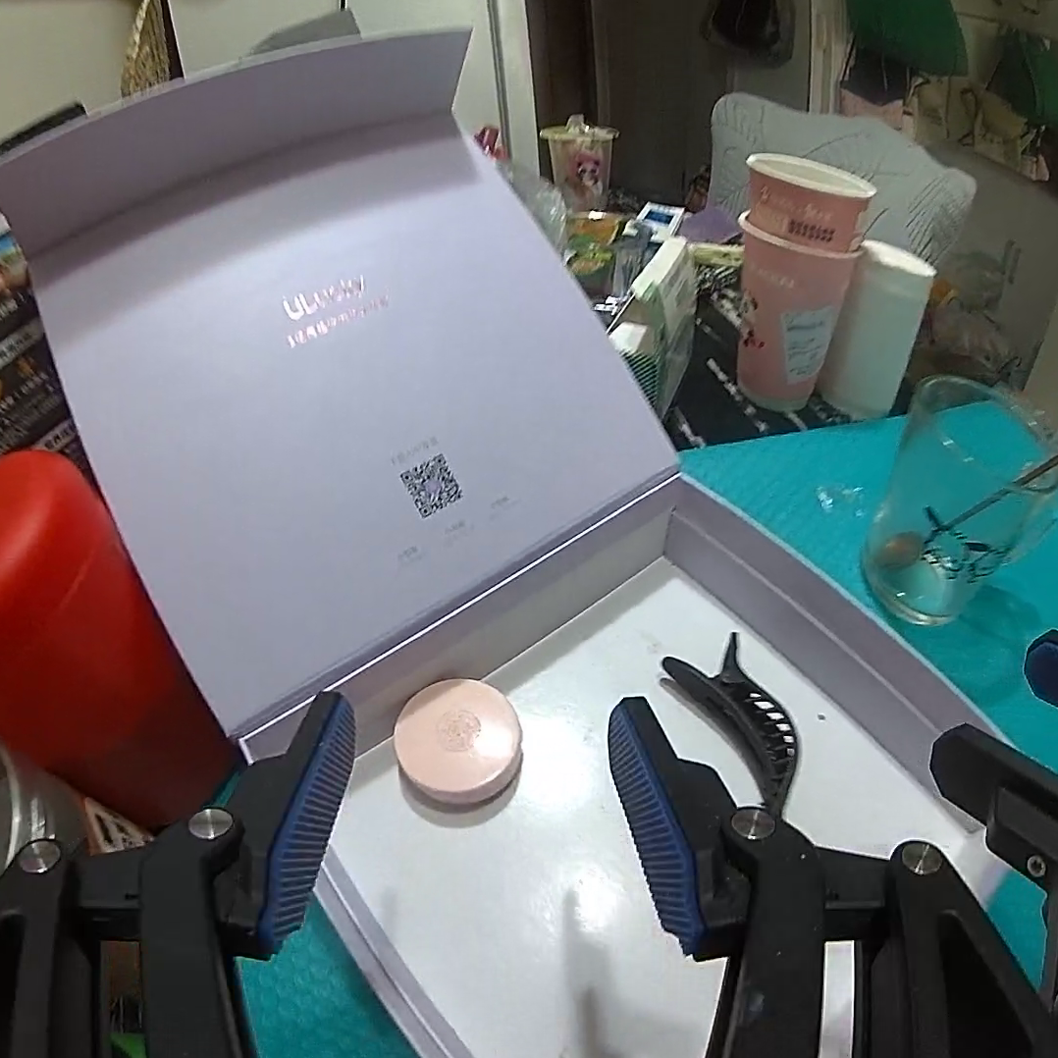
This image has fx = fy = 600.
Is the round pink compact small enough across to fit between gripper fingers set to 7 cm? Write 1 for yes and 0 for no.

1

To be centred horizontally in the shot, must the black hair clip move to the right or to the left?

Left.

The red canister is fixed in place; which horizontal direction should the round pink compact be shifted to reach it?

Left.

